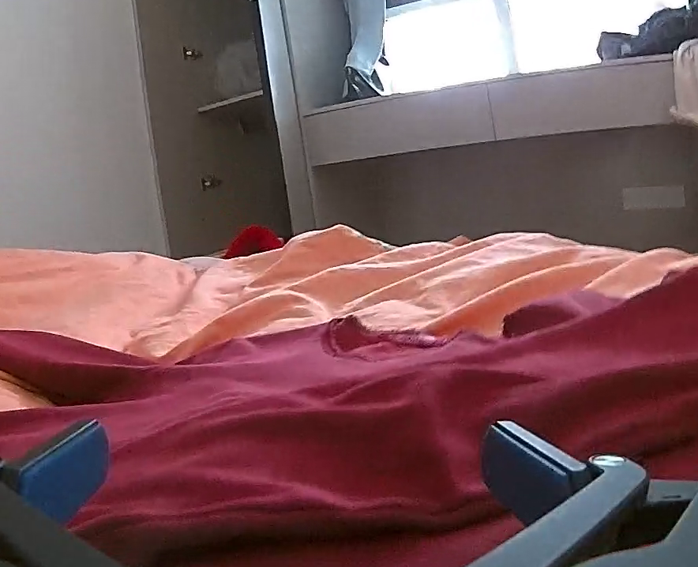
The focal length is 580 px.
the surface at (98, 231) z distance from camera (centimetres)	188
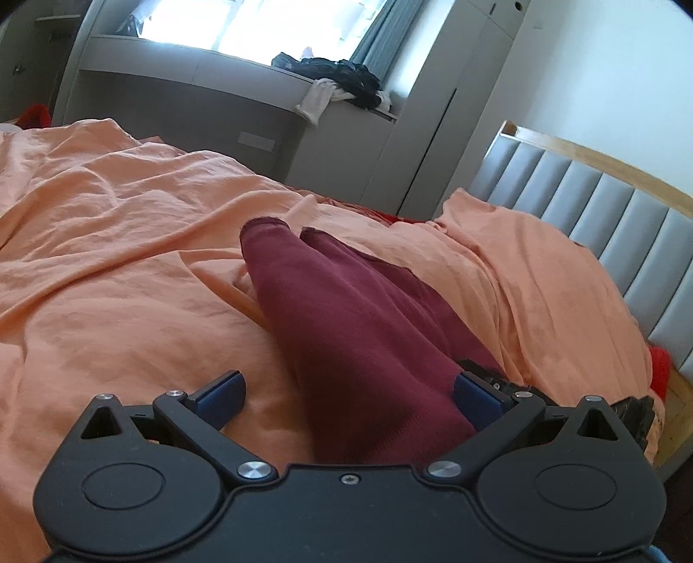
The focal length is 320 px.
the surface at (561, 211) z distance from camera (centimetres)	100
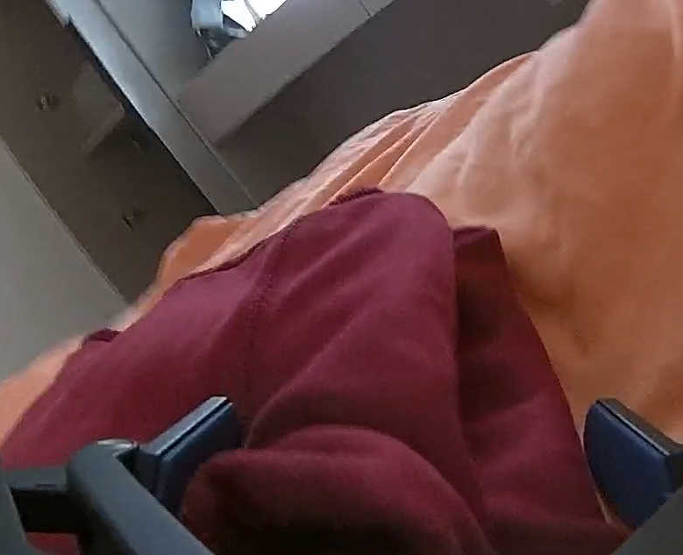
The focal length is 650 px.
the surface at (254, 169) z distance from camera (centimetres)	207
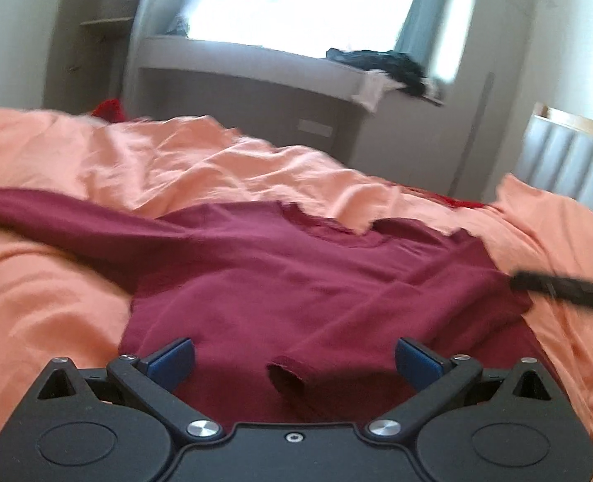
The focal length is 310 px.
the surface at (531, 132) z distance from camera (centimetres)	118
